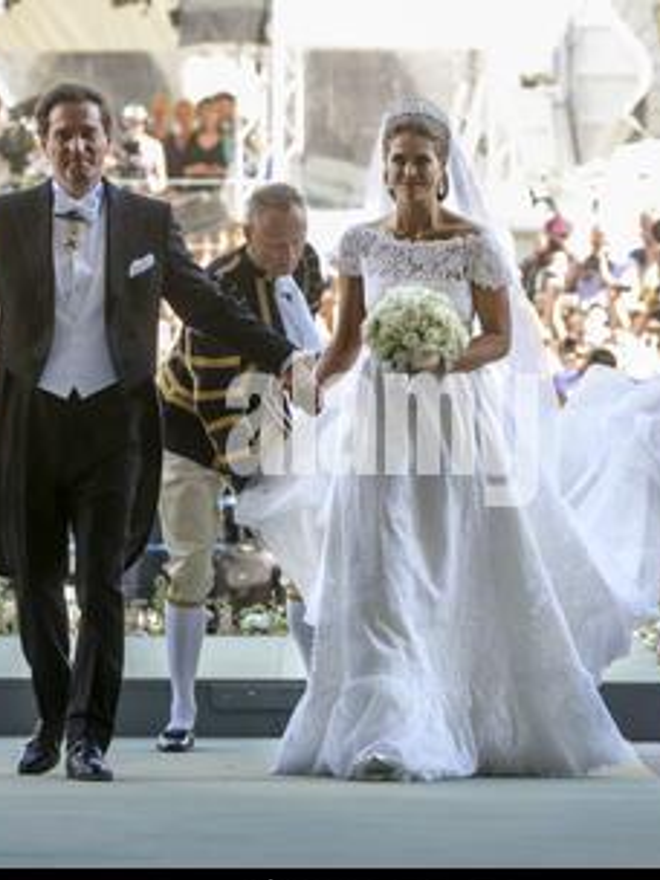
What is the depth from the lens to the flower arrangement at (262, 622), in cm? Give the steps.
Edges: (238, 624), (286, 623)
Actual span across the view ≈ 20.6 cm
Span in the image = √((286 − 238)² + (624 − 623)²) = 48 px
Focal length ≈ 3910 px
Depth = focal length × actual span ÷ span in the image = 3910 × 20.6 ÷ 48 = 1678.0 cm
